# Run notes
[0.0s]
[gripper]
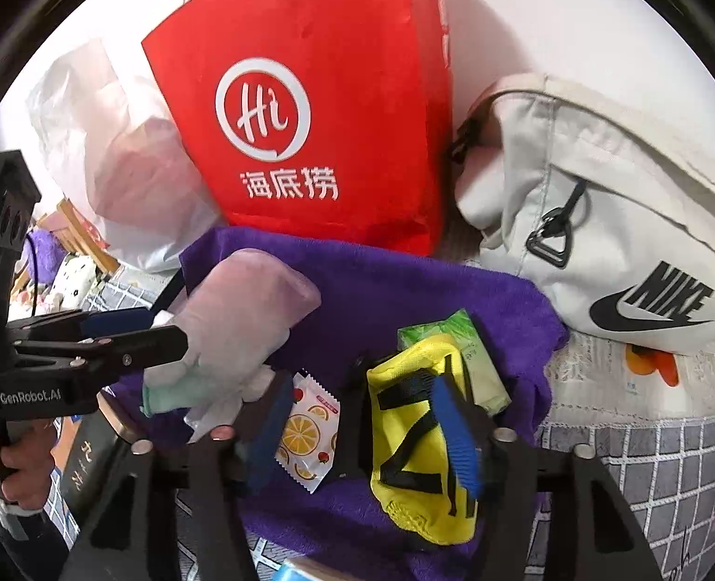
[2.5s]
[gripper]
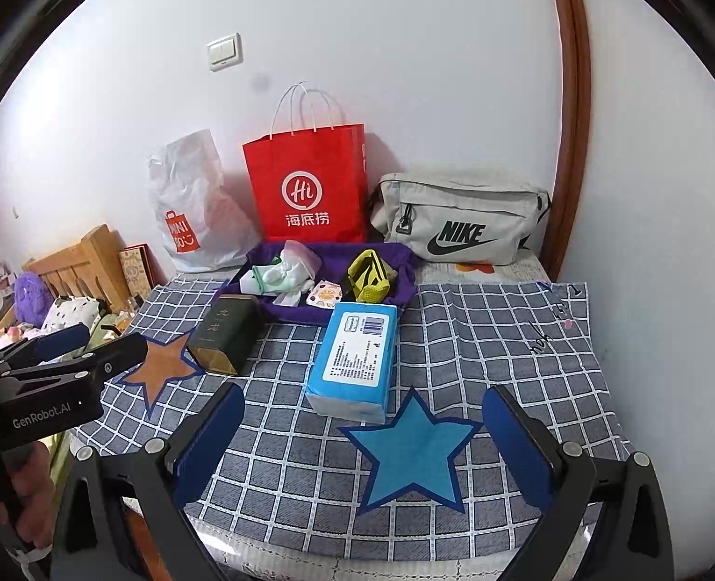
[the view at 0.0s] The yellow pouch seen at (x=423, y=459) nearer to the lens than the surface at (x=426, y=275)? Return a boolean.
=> True
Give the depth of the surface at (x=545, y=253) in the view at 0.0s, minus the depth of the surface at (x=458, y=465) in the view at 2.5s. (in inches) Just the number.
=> -3.8
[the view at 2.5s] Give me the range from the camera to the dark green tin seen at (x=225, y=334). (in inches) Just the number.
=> 14.8
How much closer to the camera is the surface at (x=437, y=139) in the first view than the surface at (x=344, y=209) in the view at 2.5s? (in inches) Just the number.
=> 15.5
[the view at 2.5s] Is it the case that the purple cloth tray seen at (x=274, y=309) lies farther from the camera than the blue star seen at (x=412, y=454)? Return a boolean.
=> True
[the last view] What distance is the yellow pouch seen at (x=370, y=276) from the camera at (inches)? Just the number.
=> 19.1
